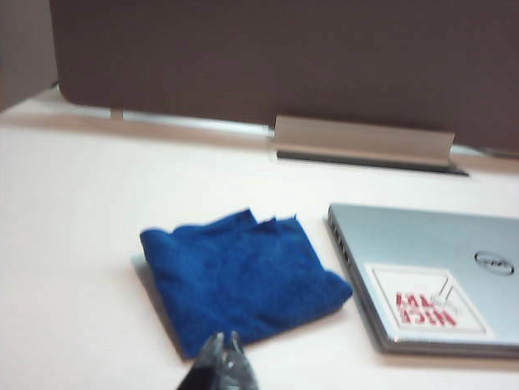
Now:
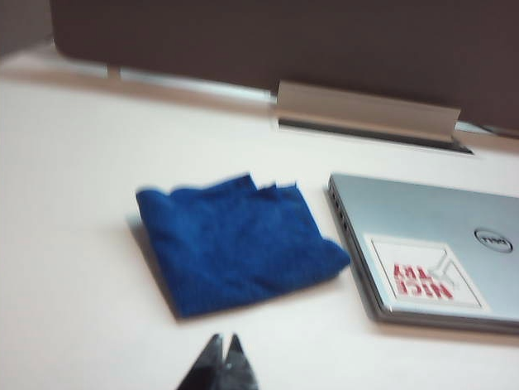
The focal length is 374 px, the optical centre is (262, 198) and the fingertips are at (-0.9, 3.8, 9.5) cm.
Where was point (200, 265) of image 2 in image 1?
[205, 304]
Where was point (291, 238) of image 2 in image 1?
[292, 272]
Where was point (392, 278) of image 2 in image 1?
[395, 308]
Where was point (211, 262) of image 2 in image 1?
[215, 300]
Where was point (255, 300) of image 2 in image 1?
[260, 336]
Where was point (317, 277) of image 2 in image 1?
[320, 310]
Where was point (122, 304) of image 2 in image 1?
[128, 346]
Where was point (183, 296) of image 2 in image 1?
[189, 335]
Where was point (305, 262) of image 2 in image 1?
[307, 295]
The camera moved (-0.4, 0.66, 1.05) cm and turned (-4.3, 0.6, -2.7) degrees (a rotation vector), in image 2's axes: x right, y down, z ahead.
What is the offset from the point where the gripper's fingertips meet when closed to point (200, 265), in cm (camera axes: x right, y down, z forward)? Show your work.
In image 1: (205, 304)
Lens distortion: small
With the camera's turn undone = (205, 304) rotated by (4.3, -0.6, 2.7) degrees = (198, 272)
Shift in y = 272 − 265 = 7 px, too small to triangulate
Estimated depth ≈ 30.5 cm
Right of the camera = (x − centre x) × depth ÷ focal length = (200 − 262) × 30.5 ÷ 374 = -5.1 cm
Down from the camera = (y − centre y) × depth ÷ focal length = (265 − 198) × 30.5 ÷ 374 = 5.5 cm
Offset = (right, down, depth) − fingertips = (-5.1, 5.5, 30.5) − (-0.9, 3.8, 9.5) = (-4.2, 1.7, 21.0) cm
If I closed now, would that point be between the fingertips? no
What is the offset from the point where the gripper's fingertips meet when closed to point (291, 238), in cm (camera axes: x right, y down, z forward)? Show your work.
In image 1: (292, 272)
Lens distortion: small
With the camera's turn undone = (292, 272) rotated by (4.3, -0.6, 2.7) degrees = (285, 244)
Shift in x = 285 − 291 = -6 px, too small to triangulate
Estimated depth ≈ 36.2 cm
Right of the camera = (x − centre x) × depth ÷ focal length = (291 − 262) × 36.2 ÷ 374 = 2.8 cm
Down from the camera = (y − centre y) × depth ÷ focal length = (238 − 198) × 36.2 ÷ 374 = 3.9 cm
Offset = (right, down, depth) − fingertips = (2.8, 3.9, 36.2) − (-0.9, 3.8, 9.5) = (3.7, 0.1, 26.7) cm
If I closed now, would that point be between the fingertips? no
